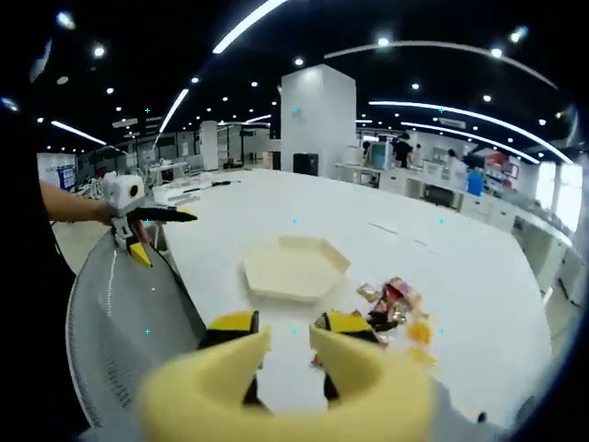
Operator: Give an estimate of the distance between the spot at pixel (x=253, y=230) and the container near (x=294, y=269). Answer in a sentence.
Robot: Measured in 3D, the distance from the spot at pixel (x=253, y=230) to the container near (x=294, y=269) is 0.24 m.
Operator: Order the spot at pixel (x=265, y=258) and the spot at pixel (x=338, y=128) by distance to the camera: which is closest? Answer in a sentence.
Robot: Of the spot at pixel (x=265, y=258) and the spot at pixel (x=338, y=128), the lower depth value goes to the spot at pixel (x=265, y=258).
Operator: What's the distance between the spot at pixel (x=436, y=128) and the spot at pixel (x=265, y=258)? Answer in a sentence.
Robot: The distance separating the spot at pixel (x=436, y=128) and the spot at pixel (x=265, y=258) is roughly 6.78 m.
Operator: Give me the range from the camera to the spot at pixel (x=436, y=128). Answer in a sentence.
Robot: From the viewpoint of this photo, the spot at pixel (x=436, y=128) is 4.19 m away.
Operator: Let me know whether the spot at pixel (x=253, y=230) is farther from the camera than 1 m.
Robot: Nope.
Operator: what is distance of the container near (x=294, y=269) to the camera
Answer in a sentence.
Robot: The container near (x=294, y=269) sits 0.39 m from the camera.
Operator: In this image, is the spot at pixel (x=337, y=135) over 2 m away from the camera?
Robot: Yep.
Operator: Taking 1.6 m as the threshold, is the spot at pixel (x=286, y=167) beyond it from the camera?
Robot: Yep.
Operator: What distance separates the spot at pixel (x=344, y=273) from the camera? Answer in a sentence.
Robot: The spot at pixel (x=344, y=273) lies at roughly 0.35 m from the camera.
